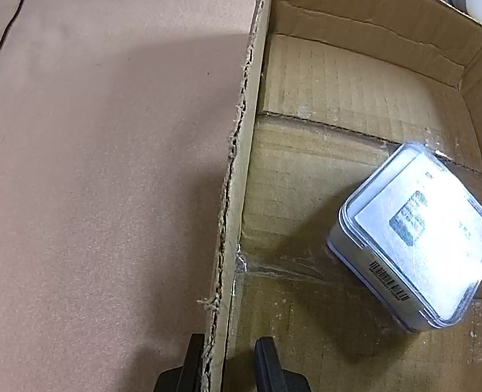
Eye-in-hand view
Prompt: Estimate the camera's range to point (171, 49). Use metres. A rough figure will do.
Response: About 0.20 metres.

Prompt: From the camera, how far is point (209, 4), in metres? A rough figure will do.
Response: I'd say 0.23 metres.

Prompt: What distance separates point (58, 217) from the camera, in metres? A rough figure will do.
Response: It's 0.15 metres away.

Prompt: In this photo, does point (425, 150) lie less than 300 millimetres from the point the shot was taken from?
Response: Yes.

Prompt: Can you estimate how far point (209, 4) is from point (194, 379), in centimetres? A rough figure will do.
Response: ~26 centimetres

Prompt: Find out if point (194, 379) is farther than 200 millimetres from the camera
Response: No.

